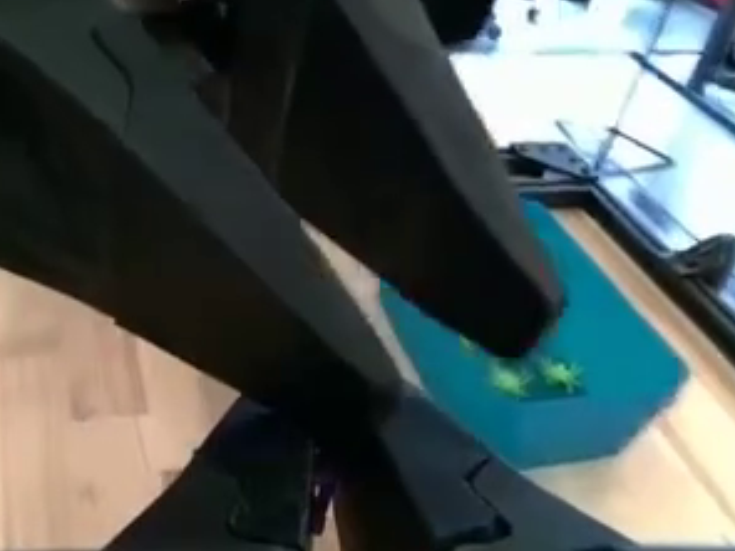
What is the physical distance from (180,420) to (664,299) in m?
0.391

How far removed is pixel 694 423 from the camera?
549 mm

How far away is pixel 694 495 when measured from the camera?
49.8 cm

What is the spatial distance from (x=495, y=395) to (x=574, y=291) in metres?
0.151

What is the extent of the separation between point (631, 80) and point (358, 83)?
3718 mm

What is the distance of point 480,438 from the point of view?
1.514ft

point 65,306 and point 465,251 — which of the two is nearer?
point 465,251

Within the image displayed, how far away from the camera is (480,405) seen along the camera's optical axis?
45.1cm

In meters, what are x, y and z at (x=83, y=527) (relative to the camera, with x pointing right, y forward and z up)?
(-0.142, 0.389, -0.126)

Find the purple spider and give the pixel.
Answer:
(314, 512)

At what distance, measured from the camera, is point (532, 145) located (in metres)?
0.772

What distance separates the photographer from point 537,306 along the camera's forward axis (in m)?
0.088

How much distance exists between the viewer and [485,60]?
3.487 metres

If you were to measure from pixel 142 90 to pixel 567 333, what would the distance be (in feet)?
1.682

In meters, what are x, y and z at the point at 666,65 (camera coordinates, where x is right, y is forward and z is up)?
(1.305, 3.709, 0.931)

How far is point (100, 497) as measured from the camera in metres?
0.405

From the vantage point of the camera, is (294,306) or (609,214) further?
(609,214)

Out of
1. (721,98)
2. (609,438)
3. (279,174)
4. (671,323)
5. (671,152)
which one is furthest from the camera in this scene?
(721,98)
